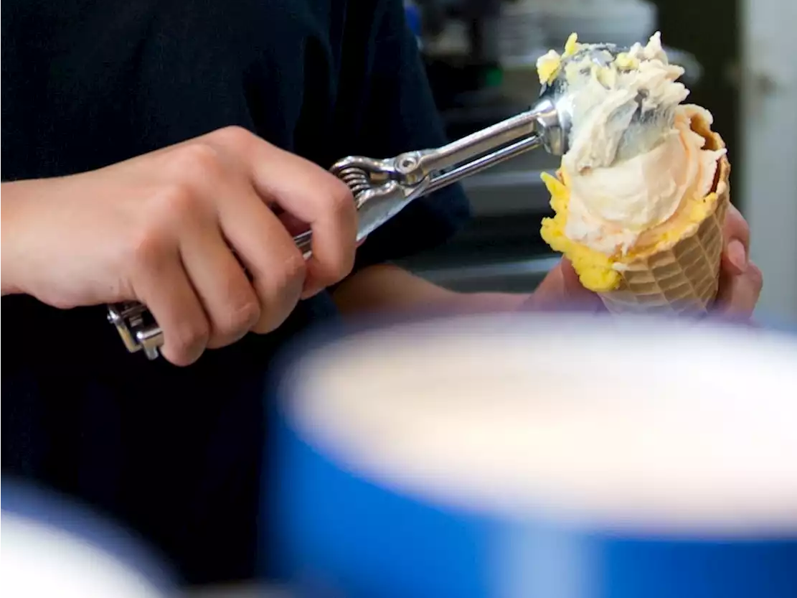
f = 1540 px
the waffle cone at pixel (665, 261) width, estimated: 62 mm.
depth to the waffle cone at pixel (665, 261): 581 mm.
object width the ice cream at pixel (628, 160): 61 mm.
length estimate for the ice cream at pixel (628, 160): 91 mm.
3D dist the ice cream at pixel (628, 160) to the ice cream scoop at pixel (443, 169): 85 mm.
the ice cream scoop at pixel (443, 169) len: 196 mm.
